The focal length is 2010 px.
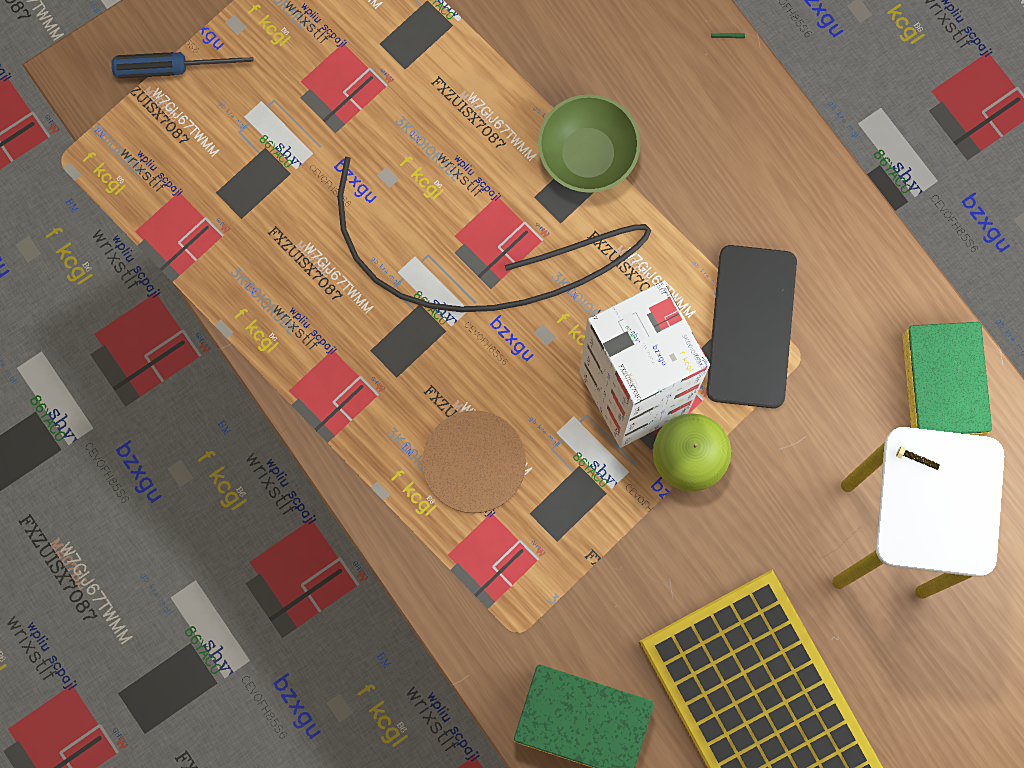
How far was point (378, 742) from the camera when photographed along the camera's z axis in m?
2.600

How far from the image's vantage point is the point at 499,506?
1.747 metres

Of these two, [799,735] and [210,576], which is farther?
[210,576]

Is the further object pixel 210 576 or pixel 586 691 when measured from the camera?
pixel 210 576

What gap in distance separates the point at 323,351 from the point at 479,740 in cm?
96.7

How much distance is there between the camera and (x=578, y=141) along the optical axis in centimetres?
180.8

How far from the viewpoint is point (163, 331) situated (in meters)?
2.707

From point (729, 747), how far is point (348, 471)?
403mm

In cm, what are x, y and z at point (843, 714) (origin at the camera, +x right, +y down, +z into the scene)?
(28.0, 27.9, 170.0)

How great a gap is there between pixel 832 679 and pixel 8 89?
1581 millimetres

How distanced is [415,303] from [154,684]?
3.369 feet

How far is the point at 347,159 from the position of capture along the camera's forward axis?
5.920 ft

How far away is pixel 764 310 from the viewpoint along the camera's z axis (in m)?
1.773

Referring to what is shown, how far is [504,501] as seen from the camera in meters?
1.745

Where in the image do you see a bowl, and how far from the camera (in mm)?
(589, 143), 1808 mm

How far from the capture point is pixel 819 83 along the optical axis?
9.094ft

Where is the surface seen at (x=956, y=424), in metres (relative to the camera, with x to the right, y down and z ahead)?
(0.381, 0.035, 1.728)

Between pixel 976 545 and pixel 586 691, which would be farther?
pixel 586 691

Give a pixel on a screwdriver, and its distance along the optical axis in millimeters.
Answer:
[160, 64], 1806 millimeters
